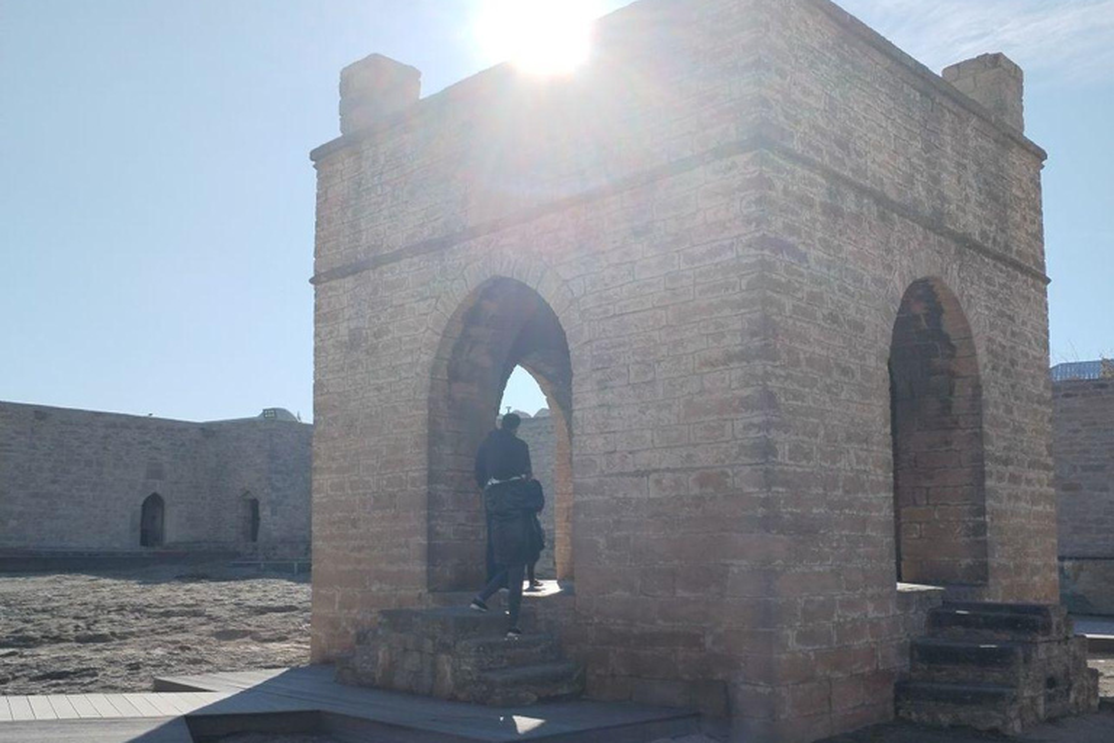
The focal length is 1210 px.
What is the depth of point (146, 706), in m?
7.80
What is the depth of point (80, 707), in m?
7.66
